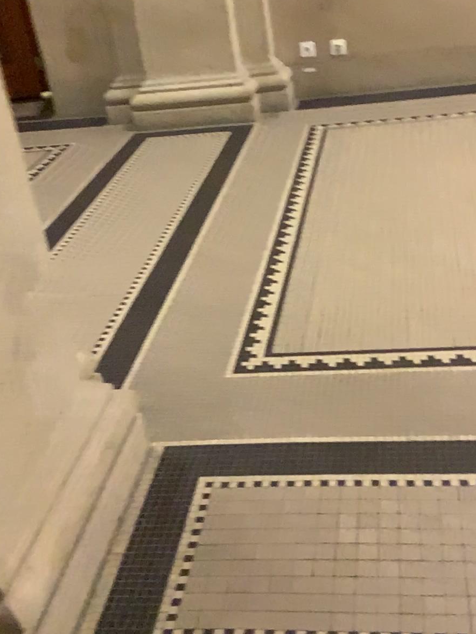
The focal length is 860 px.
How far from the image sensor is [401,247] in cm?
302

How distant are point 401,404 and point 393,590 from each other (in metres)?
0.61

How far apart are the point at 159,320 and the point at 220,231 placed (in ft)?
2.32

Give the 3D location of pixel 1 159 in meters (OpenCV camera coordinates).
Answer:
(-0.47, -0.32, 1.70)

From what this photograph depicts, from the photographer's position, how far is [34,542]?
1709 mm

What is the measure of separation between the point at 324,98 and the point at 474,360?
278 cm

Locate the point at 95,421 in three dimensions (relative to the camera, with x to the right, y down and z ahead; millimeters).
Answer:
(-332, 241, 2042)

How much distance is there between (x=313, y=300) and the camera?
2773mm

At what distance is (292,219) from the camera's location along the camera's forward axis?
338cm

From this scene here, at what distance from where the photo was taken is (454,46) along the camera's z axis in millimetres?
4770

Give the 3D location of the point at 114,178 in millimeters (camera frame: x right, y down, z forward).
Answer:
(-593, -666, 4115)

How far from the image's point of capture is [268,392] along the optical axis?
7.72ft

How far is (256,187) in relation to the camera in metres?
3.75

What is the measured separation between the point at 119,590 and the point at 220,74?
11.8 ft

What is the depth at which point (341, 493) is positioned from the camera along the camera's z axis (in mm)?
1968

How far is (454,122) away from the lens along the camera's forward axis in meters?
4.16
